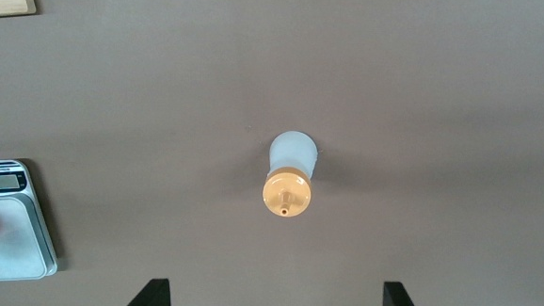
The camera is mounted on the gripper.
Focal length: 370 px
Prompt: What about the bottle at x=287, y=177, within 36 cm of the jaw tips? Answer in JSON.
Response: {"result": true}

